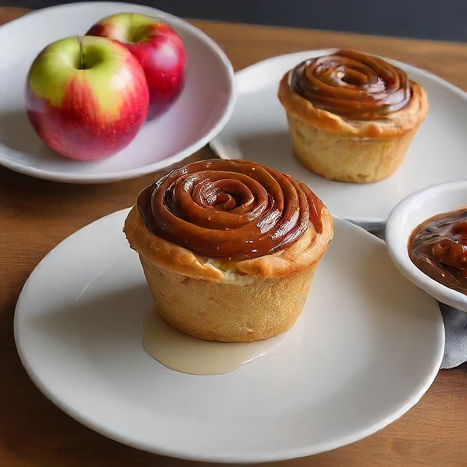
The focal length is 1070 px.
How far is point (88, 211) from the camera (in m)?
0.572
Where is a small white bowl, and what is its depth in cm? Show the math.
Pixel: (413, 219)
Endpoints: (424, 188), (424, 290)
Apparent size = 290 - 188 = 102 px
Real size ≈ 4.9 cm
Depth = focal length * real size / apparent size = 1070 * 4.9 / 102 = 51.4 cm
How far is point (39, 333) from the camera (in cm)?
46.8
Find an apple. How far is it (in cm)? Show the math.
Pixel: (86, 97)
Endpoints: (50, 44), (121, 149)
Apparent size = sqrt((121 - 50)^2 + (149 - 44)^2) = 127 px
Real size ≈ 6.8 cm
Depth = focal length * real size / apparent size = 1070 * 6.8 / 127 = 57.3 cm
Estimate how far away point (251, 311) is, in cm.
47.5
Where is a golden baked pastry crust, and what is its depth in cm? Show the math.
Pixel: (354, 126)
Endpoints: (283, 106), (424, 119)
Apparent size = sqrt((424 - 283)^2 + (119 - 106)^2) = 142 px
Real size ≈ 7.7 cm
Depth = focal length * real size / apparent size = 1070 * 7.7 / 142 = 58.0 cm
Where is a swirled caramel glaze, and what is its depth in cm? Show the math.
Pixel: (230, 209)
Endpoints: (137, 203), (320, 212)
Apparent size = sqrt((320 - 137)^2 + (212 - 203)^2) = 183 px
Real size ≈ 8.1 cm
Depth = focal length * real size / apparent size = 1070 * 8.1 / 183 = 47.4 cm
